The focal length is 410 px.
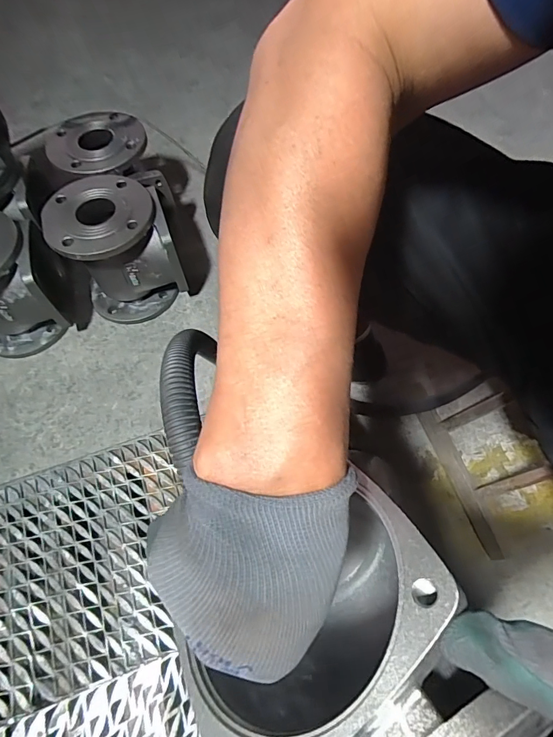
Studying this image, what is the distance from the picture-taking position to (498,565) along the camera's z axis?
0.586m

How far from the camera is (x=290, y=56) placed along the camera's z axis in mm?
184

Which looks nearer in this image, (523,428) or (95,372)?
(523,428)

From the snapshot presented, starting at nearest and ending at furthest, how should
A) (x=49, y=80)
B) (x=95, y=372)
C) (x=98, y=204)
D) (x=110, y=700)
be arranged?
(x=110, y=700) < (x=98, y=204) < (x=95, y=372) < (x=49, y=80)

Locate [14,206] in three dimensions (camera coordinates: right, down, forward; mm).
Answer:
(-440, -274, 688)

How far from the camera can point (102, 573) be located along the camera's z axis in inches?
16.88

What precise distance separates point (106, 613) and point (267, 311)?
39.5cm

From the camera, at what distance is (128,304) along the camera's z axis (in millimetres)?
778

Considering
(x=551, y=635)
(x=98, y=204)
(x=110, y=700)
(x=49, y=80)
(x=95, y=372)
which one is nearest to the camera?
(x=551, y=635)

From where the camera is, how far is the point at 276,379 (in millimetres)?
167

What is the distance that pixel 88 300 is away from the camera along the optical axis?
2.634 feet

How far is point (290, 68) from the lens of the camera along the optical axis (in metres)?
0.182

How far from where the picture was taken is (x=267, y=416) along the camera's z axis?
0.165 m

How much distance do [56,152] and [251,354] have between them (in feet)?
2.425

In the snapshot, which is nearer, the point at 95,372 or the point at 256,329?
the point at 256,329

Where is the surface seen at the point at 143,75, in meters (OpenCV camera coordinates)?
(-0.317, -0.699, 0.976)

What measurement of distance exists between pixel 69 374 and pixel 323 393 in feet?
2.279

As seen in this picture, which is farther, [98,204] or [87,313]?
[87,313]

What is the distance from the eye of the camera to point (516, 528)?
60.9 centimetres

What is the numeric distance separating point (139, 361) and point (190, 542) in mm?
620

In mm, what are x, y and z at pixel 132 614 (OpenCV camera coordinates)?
(-143, 246, 408)

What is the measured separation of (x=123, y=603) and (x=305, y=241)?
1.355 feet

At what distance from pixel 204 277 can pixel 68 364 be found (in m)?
0.298
